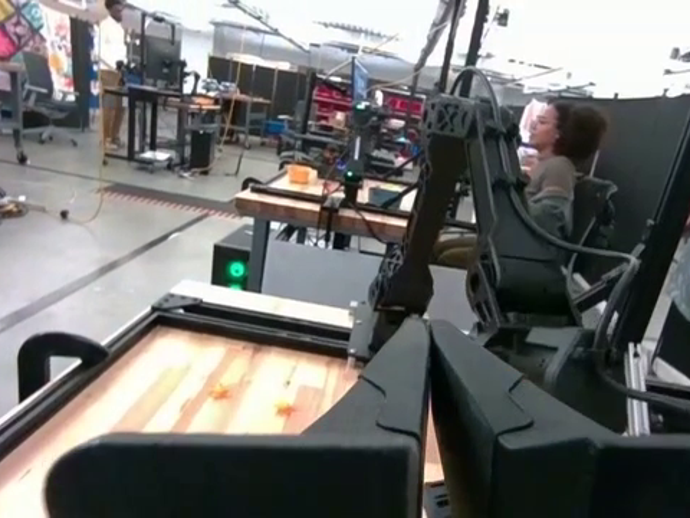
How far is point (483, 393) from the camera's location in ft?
0.222

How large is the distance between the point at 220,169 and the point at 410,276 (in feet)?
19.002

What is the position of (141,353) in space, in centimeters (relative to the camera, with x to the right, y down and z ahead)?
(-28.1, 13.1, 67.5)

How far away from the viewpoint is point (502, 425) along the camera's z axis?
59 millimetres

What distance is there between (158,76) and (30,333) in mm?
4057

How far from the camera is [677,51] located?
411.0 cm

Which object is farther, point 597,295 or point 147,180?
point 147,180

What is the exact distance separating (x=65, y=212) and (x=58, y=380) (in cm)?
398.4

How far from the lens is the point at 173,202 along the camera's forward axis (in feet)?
15.913

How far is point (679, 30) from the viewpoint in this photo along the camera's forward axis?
4041 mm

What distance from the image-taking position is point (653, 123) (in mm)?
3186

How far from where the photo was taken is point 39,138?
6.149 meters

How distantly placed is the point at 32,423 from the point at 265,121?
5.503 m

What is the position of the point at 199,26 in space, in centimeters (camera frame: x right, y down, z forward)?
(-165.4, -265.8, 549.7)

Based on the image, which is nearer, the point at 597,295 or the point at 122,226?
the point at 597,295

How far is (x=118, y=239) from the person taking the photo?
3658 mm

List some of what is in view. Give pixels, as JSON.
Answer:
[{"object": "seated person", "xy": [559, 144]}]

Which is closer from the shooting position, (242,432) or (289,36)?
(242,432)
